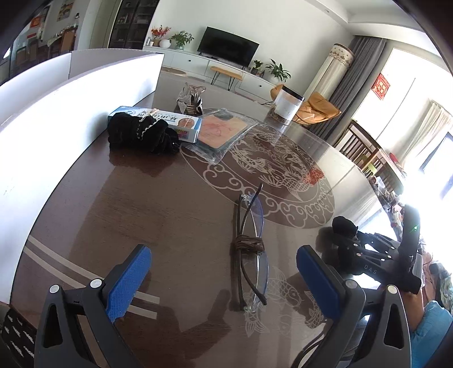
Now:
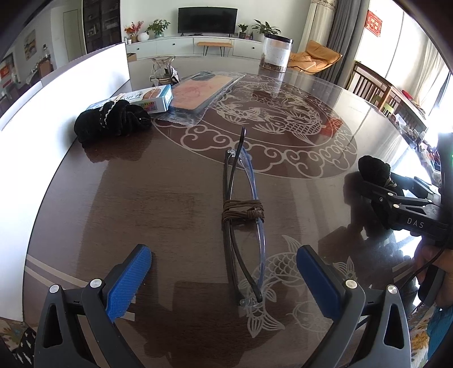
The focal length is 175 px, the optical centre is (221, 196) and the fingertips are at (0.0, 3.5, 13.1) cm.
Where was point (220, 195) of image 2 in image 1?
[231, 229]
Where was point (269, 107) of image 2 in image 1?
[272, 161]
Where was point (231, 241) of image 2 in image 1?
[240, 264]
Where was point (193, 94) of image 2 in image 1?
[215, 132]
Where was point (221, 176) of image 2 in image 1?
[233, 213]
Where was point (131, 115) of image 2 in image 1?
[168, 138]
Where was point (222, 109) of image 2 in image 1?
[236, 153]
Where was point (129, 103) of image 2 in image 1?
[168, 125]
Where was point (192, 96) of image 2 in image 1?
[215, 134]
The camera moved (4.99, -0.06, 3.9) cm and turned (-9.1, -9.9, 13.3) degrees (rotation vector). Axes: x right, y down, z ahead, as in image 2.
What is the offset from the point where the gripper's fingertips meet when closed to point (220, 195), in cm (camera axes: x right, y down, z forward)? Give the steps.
Same point in image 1: (231, 229)
Lens distortion: small
Corrected for the turn = (231, 229) rotated by (9.1, 9.9, -13.3) degrees = (266, 195)
Disparity in x = 266 - 220 = 46 px
Pixels from centre = 266 - 221 = 45 px
Depth = (focal length × move right - pixels from centre × move ahead) / disparity = (175 × 4.99 - 45 × 3.9) / 46 = (873.25 - 175.5) / 46 = 697.75 / 46 = 15.2 cm
Right of the camera = (x - centre x) × depth / focal length = (220 - 221) × 15.2 / 175 = -0.1 cm
Down from the camera = (y - centre y) × depth / focal length = (195 - 196) × 15.2 / 175 = -0.1 cm
Offset = (right, down, depth) - fingertips = (-0.1, -0.1, 15.2) - (0.0, 3.5, 13.1) = (-0.1, -3.6, 2.1) cm
Between the fingers? no
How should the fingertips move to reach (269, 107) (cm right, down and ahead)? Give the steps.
Same point in image 1: (272, 161)
Lens distortion: too large to triangulate
Estimated depth ≈ 24.8 cm
Right of the camera ≈ 7.6 cm
Down from the camera ≈ -14.3 cm
Offset = (right, down, depth) - fingertips = (7.6, -14.3, 24.8) - (0.0, 3.5, 13.1) = (7.6, -17.8, 11.7) cm
Between the fingers? no
